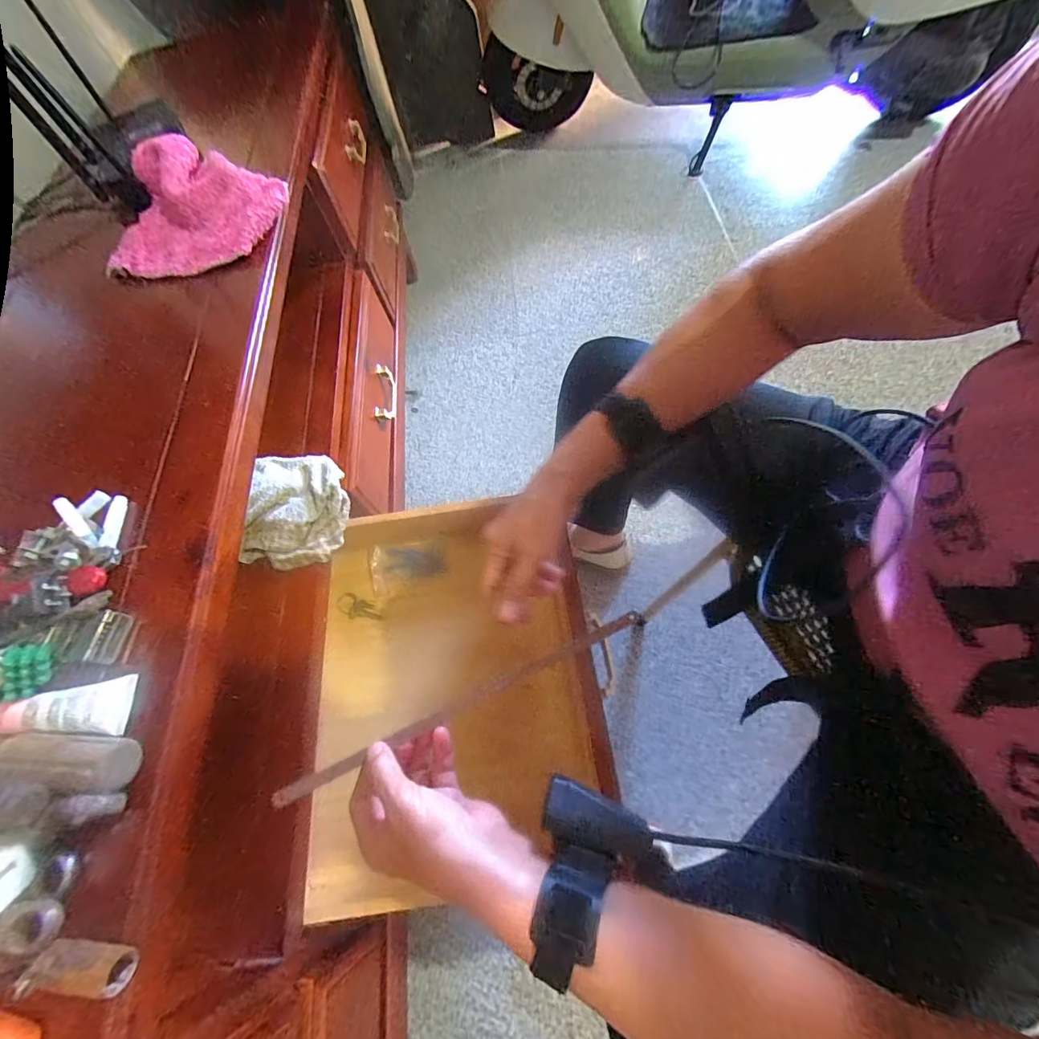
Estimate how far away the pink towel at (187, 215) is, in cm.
55.6
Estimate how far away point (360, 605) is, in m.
0.67
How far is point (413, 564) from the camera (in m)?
0.68
